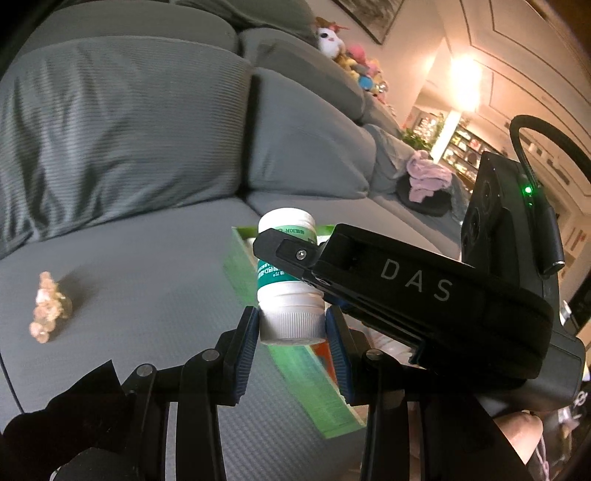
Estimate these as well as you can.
The estimated depth of the green label at (286, 281) from the camera is 11.3 centimetres.
The distance between the lens and the pink cloth at (425, 178) is 89.6 centimetres.
The point at (250, 208) lies at roughly 47.1 centimetres from the camera.
Seen from the camera, the point at (279, 380) lies at a depth of 21.6 centimetres.
The scene depth at the point at (224, 63) is 28.6 centimetres.
Relative to the camera, the point at (265, 430) sits at a depth of 17.0 centimetres.
